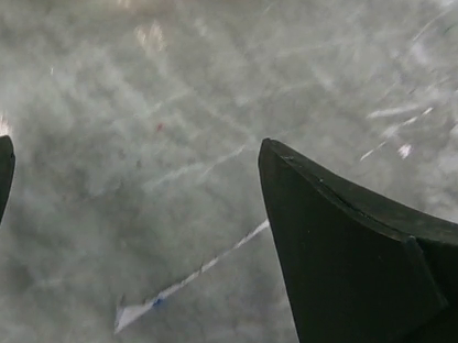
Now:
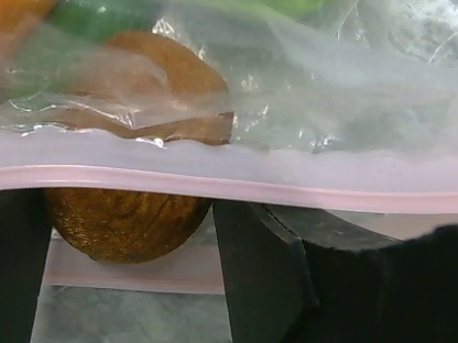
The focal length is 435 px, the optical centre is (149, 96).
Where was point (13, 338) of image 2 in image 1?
on the gripper
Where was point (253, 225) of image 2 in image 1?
on the gripper
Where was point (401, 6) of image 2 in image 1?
out of view
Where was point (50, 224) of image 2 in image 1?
on the gripper
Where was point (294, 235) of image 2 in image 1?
on the gripper
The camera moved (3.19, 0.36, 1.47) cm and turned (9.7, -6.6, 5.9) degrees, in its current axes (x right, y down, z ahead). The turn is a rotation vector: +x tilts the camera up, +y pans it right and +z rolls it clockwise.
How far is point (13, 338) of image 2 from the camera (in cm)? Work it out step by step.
In image 1: it moves with the camera, so can't triangulate
Depth by eye ≈ 9.9 cm
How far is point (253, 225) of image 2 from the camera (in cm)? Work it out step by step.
In image 1: it moves with the camera, so can't triangulate
Depth by eye ≈ 8.5 cm
